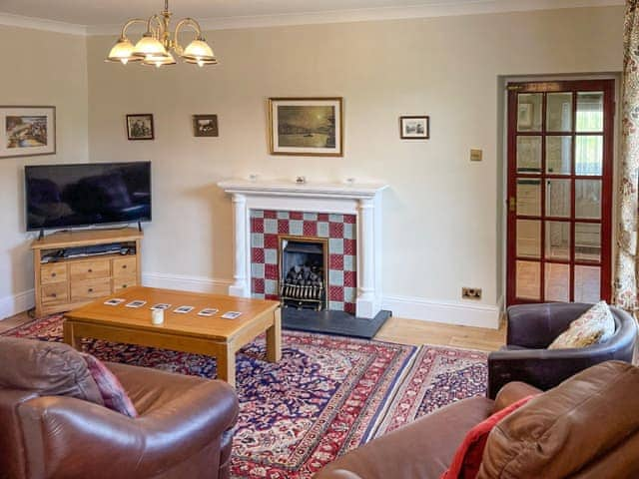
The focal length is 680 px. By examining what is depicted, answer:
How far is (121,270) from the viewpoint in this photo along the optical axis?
6184mm

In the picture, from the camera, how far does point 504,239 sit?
5641 millimetres

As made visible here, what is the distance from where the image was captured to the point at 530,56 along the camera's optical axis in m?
5.11

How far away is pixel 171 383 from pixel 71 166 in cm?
362

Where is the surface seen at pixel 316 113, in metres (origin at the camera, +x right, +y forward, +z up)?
(-0.03, 5.81, 1.08)

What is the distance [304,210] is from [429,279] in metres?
1.21

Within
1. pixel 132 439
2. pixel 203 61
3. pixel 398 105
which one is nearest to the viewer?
pixel 132 439

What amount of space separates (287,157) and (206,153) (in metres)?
0.82

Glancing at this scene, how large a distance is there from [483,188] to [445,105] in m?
0.73

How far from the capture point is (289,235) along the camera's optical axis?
593 cm

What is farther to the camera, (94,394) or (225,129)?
(225,129)

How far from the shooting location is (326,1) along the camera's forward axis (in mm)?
5176

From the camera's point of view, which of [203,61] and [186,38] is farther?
[186,38]

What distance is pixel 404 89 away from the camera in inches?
217

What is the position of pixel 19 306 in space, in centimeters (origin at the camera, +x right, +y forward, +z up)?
(-267, 604, -60)

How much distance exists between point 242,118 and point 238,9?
98 centimetres

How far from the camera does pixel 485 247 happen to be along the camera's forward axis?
17.9ft

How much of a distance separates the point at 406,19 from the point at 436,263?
199 centimetres

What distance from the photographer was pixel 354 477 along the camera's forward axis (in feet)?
7.23

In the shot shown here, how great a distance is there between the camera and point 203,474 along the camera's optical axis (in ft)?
9.11

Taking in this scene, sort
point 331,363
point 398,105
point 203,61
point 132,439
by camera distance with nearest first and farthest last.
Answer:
1. point 132,439
2. point 203,61
3. point 331,363
4. point 398,105

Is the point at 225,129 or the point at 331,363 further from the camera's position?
the point at 225,129

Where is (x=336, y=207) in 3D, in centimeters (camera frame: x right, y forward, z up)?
(15, 568, 27)
